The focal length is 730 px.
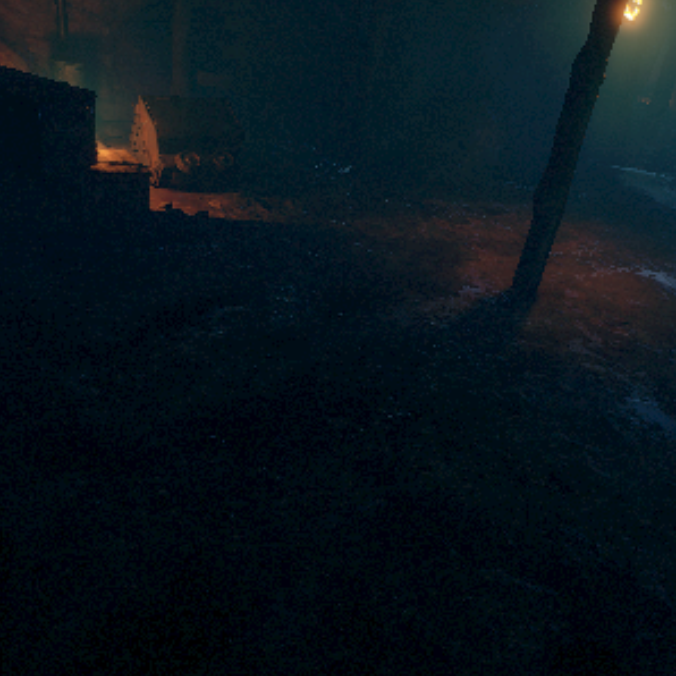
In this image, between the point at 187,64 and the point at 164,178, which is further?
the point at 187,64

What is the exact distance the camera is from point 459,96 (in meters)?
15.7

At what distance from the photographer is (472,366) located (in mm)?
7971

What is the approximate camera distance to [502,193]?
14.6 meters

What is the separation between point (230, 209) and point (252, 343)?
4.31 metres

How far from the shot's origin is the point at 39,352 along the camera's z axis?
739cm

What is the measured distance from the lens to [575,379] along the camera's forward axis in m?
8.17

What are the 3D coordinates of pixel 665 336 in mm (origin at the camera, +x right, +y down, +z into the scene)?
(4568, -6, 9804)

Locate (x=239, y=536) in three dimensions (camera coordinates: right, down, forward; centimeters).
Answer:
(-74, 152, 548)

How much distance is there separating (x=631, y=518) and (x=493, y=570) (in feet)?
5.47

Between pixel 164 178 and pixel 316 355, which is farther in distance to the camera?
pixel 164 178

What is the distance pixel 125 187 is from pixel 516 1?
8970 mm

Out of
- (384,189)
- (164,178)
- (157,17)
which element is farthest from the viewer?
(157,17)

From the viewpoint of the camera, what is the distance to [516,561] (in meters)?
5.52

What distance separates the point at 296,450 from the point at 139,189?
16.9 ft

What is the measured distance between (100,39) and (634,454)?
12116 mm

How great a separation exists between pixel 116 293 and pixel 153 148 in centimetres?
402

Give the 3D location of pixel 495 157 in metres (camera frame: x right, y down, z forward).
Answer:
(3.30, -3.69, 15.13)

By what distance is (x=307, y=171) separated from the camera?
13725 mm

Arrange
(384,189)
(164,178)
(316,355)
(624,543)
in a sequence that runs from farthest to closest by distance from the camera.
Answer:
(384,189), (164,178), (316,355), (624,543)

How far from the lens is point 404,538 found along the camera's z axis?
5684 mm

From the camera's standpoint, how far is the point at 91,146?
9.69 meters

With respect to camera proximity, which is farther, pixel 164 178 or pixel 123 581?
pixel 164 178
